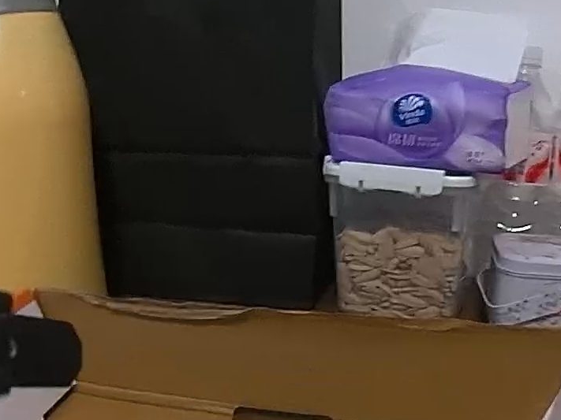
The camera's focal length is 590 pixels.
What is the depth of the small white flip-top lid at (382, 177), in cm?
44.4
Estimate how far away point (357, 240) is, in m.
0.449
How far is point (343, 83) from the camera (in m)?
0.423
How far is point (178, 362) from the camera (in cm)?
32.9
